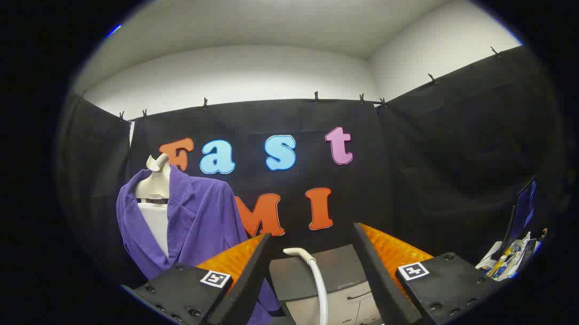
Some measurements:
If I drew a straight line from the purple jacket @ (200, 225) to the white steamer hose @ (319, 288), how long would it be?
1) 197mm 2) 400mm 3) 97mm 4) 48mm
2)
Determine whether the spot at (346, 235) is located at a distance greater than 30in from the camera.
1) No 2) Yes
2)
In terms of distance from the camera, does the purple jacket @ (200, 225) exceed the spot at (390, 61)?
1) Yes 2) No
2)
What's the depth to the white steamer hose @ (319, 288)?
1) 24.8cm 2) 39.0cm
2)
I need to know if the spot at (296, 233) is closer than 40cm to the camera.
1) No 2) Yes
1)
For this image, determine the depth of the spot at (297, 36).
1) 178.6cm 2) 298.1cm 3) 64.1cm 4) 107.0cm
1)
